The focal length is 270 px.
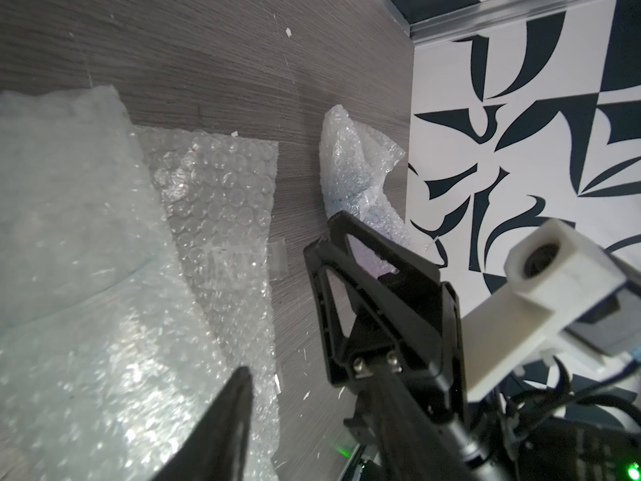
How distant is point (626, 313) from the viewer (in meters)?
0.10

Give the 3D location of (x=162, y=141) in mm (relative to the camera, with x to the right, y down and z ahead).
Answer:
(-99, -58, 160)

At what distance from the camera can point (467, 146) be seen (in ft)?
1.95

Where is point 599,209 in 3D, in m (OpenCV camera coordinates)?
(0.500, -0.053, 0.504)

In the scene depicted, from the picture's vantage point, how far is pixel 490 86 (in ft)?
1.81

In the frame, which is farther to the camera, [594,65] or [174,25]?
[594,65]

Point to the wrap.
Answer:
(40,249)

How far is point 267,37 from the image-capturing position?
224 mm

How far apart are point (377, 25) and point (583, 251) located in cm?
42.6

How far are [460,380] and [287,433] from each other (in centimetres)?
27.2

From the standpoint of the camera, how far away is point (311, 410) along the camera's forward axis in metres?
0.36

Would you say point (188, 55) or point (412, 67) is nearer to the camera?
point (188, 55)

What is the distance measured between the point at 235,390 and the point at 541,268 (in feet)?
0.42

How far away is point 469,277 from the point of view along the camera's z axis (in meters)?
0.64

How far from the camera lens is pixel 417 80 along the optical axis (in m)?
0.62

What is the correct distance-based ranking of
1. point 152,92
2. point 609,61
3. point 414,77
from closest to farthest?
point 152,92
point 609,61
point 414,77

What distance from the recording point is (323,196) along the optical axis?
1.015 ft

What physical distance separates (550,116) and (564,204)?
0.16m
